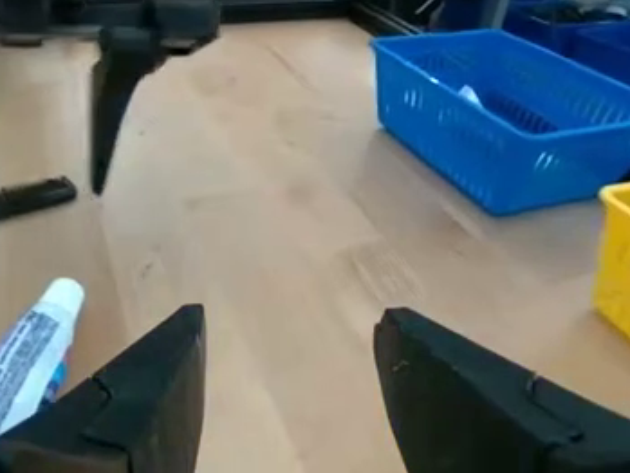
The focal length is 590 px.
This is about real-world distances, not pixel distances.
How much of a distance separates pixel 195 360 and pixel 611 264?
0.230 metres

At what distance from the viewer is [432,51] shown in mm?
420

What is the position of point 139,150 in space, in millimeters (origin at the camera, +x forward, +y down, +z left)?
(362, -55, 112)

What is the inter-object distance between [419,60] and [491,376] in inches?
14.53

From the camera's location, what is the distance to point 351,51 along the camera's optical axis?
553 millimetres

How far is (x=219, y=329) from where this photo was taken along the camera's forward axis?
24.7 cm

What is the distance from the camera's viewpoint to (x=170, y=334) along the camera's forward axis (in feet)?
0.290

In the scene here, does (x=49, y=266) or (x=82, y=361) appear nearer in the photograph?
(x=82, y=361)

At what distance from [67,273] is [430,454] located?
0.220 metres

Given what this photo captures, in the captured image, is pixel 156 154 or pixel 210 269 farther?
pixel 156 154

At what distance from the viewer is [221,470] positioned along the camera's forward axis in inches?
7.71

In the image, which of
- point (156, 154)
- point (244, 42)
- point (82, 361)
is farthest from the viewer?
point (244, 42)

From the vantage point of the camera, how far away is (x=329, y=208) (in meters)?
0.333

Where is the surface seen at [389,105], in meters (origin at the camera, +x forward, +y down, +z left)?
(0.399, -0.087, -0.047)

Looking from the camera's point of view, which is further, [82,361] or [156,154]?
[156,154]

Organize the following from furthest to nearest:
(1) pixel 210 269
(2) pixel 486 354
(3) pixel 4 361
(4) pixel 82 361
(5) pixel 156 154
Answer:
(5) pixel 156 154 → (1) pixel 210 269 → (4) pixel 82 361 → (3) pixel 4 361 → (2) pixel 486 354

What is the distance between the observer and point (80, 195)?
313 millimetres

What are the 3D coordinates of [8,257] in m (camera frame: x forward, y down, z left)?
(0.266, 0.010, 0.148)

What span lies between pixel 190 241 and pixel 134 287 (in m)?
0.044

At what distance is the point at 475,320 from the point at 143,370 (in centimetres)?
22.1

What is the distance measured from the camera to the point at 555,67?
40.1 centimetres

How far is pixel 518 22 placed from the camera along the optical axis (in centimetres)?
298.2
